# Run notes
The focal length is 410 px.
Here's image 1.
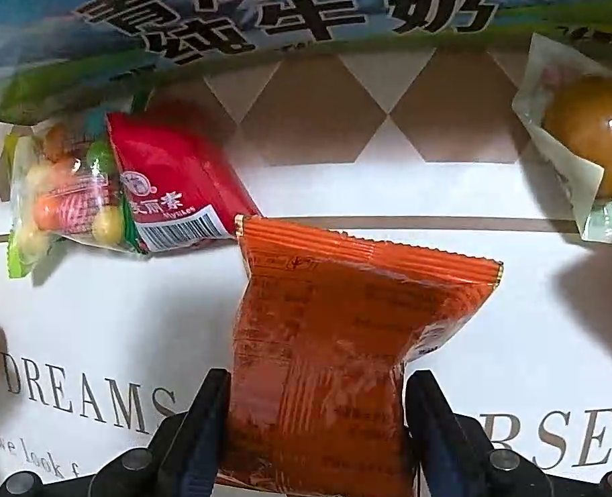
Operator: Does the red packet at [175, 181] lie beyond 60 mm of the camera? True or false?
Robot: true
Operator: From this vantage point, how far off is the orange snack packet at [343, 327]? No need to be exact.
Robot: 88 mm
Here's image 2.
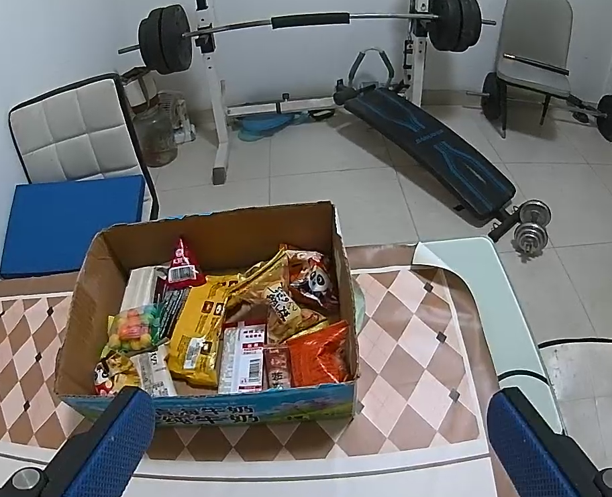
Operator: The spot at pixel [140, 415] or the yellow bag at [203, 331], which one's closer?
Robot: the spot at pixel [140, 415]
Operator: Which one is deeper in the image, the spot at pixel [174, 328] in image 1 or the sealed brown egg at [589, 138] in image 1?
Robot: the spot at pixel [174, 328] in image 1
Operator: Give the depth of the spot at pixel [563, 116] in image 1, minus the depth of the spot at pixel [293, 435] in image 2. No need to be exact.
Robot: -326 mm
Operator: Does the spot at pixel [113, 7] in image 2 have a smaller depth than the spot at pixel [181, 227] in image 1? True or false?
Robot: false
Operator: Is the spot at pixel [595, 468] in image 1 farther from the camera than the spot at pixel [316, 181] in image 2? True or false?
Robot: false
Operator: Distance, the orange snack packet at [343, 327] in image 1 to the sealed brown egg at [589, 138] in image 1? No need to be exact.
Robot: 101 mm
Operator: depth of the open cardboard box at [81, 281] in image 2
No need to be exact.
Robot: 479 mm
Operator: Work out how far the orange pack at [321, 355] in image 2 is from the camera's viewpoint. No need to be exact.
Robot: 424 mm
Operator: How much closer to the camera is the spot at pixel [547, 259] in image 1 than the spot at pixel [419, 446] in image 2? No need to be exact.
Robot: 281 mm
